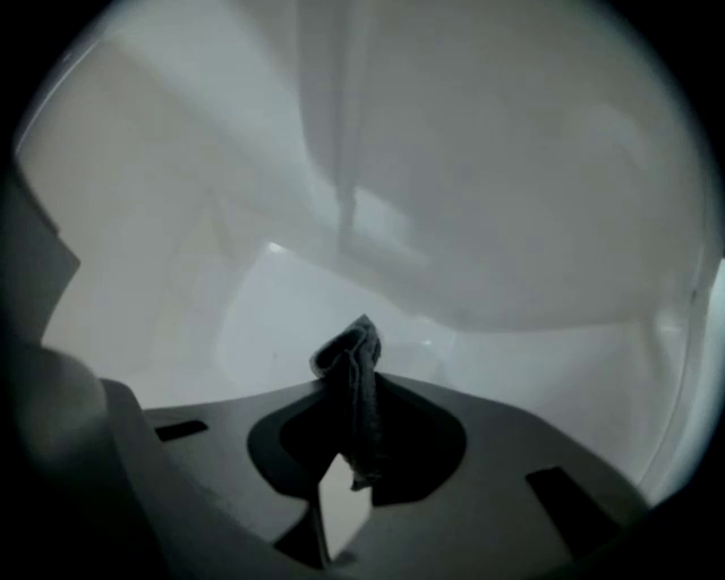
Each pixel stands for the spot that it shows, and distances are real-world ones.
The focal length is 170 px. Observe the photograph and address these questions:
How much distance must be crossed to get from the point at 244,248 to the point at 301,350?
101 millimetres

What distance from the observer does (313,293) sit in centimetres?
13.7

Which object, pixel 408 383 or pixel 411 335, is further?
pixel 411 335

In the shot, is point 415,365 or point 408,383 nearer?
point 408,383

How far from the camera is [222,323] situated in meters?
0.12

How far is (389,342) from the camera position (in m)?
0.14

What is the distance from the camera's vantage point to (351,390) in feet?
0.30

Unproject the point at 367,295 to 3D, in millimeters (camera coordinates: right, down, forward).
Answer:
(3, 6, 141)

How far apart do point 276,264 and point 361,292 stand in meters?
0.08

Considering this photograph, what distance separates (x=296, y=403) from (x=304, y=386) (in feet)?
0.06

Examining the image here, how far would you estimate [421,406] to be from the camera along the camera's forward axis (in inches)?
2.54

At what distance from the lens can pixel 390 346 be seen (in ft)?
0.46

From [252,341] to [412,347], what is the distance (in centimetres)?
13.9

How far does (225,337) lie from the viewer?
0.12 meters

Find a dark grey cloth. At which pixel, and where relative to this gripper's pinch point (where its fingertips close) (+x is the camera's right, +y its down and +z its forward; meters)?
(354,368), offset (0.001, -0.002, -0.004)

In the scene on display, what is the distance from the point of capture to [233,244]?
0.13 meters

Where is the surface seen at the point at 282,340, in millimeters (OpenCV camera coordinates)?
(-66, 43, 129)
